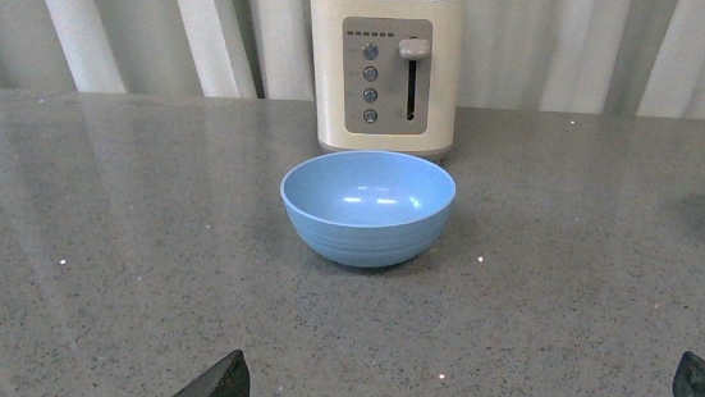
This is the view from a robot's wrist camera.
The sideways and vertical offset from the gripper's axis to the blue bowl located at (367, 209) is 4.5 cm to the left and 12.0 cm down.
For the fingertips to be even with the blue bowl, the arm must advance 34.5 cm.
